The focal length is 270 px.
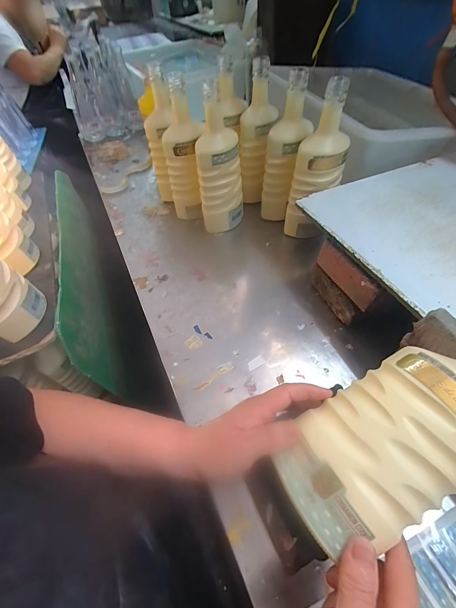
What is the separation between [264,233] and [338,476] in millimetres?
481

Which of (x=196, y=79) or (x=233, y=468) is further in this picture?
(x=196, y=79)

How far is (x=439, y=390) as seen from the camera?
9.08 inches

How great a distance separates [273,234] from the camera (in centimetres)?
58.3

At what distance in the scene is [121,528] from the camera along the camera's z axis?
212mm

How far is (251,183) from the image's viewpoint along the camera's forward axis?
596 millimetres

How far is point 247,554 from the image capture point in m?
0.275

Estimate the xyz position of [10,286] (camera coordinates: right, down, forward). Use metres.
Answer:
(-0.318, -0.026, 0.390)

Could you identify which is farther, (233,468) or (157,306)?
(157,306)

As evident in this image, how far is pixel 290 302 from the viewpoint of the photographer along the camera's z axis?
46.7cm

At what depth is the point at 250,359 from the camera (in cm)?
40.7

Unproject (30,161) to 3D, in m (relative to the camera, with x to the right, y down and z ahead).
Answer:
(-0.653, -0.470, 0.884)

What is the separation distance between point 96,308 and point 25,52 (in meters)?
0.713

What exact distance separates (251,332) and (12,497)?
326 millimetres

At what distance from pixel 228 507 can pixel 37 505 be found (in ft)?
0.630

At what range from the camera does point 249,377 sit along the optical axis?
39.1cm

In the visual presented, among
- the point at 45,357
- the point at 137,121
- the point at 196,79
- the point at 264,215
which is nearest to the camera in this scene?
the point at 45,357

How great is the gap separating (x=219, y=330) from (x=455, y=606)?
0.381 meters

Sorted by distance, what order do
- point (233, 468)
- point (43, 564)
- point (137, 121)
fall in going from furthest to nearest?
point (137, 121) > point (233, 468) > point (43, 564)

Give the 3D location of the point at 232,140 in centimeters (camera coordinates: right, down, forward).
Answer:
(0.8, -28.5, 46.6)

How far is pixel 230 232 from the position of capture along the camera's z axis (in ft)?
1.946

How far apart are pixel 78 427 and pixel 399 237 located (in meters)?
0.469

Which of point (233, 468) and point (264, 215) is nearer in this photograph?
point (233, 468)
